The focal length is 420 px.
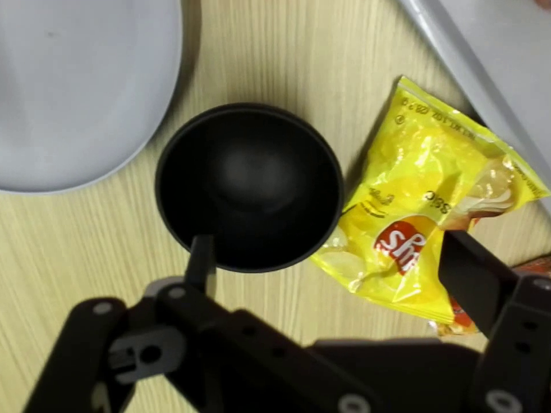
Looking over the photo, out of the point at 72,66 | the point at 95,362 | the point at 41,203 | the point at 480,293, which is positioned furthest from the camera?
the point at 41,203

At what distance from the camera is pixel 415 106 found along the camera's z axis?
286 mm

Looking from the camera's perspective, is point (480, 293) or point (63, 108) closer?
point (480, 293)

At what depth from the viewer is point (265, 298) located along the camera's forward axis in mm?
395

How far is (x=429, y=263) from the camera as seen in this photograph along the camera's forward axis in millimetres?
321

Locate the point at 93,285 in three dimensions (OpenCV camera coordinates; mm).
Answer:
(-172, 75, 386)

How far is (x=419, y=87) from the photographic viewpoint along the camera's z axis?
0.30m

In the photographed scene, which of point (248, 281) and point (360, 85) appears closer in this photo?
point (360, 85)

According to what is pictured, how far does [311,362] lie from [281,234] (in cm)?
23.8

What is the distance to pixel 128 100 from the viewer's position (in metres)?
0.29

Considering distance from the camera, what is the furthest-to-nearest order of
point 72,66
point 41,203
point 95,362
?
point 41,203, point 72,66, point 95,362

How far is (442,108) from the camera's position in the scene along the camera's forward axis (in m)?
0.29

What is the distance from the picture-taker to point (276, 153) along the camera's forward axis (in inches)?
12.04

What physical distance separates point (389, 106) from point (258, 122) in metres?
0.10

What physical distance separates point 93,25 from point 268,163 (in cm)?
15.1

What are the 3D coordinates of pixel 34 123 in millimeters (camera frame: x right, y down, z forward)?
(-180, -62, 302)

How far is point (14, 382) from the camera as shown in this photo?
456 mm

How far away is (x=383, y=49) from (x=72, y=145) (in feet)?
0.78

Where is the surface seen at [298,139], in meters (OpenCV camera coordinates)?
(0.015, -0.045, 0.285)

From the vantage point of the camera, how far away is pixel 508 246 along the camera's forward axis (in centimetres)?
36.6

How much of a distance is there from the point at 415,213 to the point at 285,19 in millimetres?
161

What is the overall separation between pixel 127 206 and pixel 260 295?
0.480 ft

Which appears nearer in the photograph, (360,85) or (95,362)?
(95,362)
